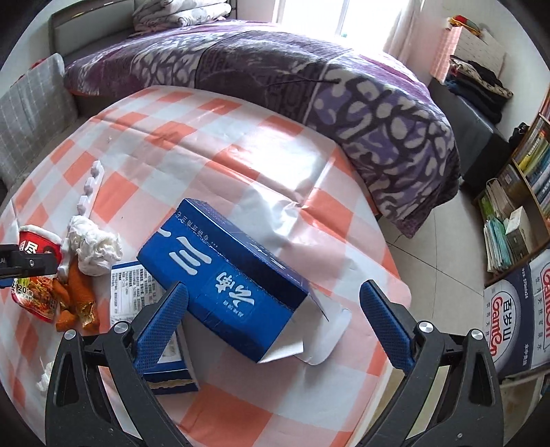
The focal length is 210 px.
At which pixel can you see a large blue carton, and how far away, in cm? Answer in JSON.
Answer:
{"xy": [227, 285], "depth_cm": 11.5}

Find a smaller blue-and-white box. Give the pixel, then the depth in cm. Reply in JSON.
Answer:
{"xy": [129, 295], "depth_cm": 12.4}

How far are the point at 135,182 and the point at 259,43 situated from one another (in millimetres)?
374

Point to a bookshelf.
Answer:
(526, 193)

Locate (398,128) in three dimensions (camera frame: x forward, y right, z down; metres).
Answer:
(0.275, 0.201, -0.156)

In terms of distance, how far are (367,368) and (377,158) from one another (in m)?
0.303

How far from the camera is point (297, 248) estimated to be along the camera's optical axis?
0.575ft

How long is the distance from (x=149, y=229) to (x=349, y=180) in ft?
0.785

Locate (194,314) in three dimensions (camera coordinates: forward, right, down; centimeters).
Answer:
(10.4, -4.5, 5.0)

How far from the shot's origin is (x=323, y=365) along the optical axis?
0.132 metres

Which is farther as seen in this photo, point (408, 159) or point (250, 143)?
point (408, 159)

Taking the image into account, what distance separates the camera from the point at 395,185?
0.310m

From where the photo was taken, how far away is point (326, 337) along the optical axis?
0.145 metres

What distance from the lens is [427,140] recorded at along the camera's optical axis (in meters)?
0.261

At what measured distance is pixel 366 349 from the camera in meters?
0.141

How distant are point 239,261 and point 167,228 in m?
0.050

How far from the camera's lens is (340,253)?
0.607ft

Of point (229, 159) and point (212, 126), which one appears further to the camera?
point (212, 126)

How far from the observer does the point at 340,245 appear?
193 millimetres

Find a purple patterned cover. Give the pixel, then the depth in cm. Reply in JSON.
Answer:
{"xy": [309, 89], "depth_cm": 30.0}

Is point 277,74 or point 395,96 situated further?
point 277,74
